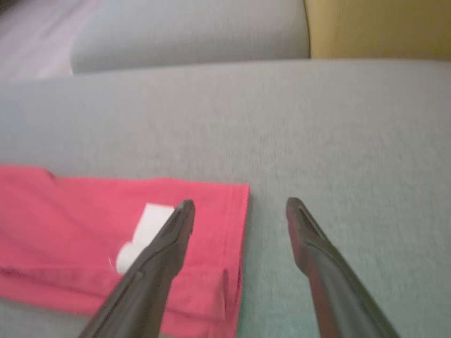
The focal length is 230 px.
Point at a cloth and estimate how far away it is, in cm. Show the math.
Pixel: (37, 228)
Endpoints: (79, 313), (93, 178)
Size in pixels = sqrt((93 - 79)^2 + (313 - 178)^2) = 136 px
True size ≈ 12.1 cm
Distance = focal length * true size / size in pixels = 230 * 12.1 / 136 = 20.5 cm
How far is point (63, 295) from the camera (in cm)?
17.3
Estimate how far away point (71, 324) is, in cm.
17.6
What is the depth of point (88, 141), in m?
0.269
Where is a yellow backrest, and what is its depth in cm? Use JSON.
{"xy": [442, 29], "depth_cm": 34.1}
